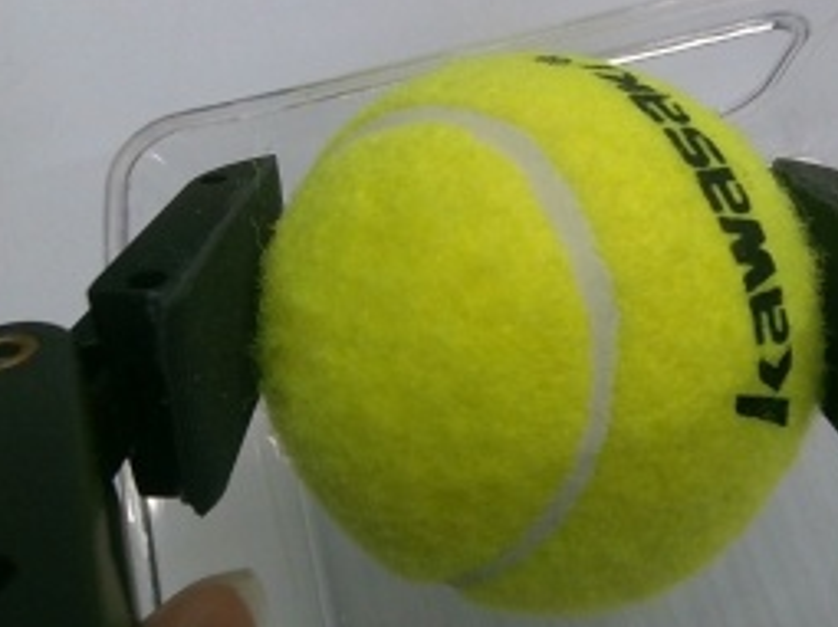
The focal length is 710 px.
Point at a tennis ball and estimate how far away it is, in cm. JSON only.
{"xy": [540, 349], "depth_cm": 7.4}
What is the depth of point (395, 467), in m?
0.079
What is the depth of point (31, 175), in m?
0.191
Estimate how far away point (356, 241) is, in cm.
8.2
